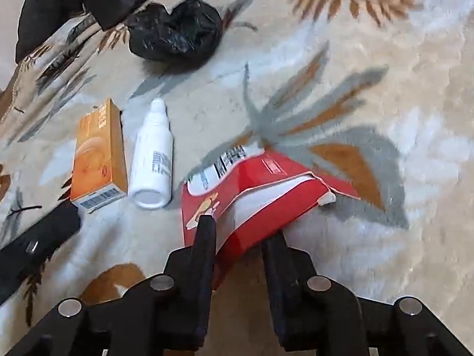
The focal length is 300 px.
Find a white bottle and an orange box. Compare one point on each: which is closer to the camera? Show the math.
White bottle: pixel (154, 160), depth ≈ 20.8 cm
Orange box: pixel (97, 160), depth ≈ 23.2 cm
Depths: 20.8 < 23.2
Closer to the camera: white bottle
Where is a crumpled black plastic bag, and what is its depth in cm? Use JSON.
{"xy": [176, 35], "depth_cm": 24.9}
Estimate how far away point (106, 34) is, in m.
0.45
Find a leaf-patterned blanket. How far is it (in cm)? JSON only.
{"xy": [438, 150], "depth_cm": 13.6}
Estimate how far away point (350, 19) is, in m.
0.22
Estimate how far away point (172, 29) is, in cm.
24.8
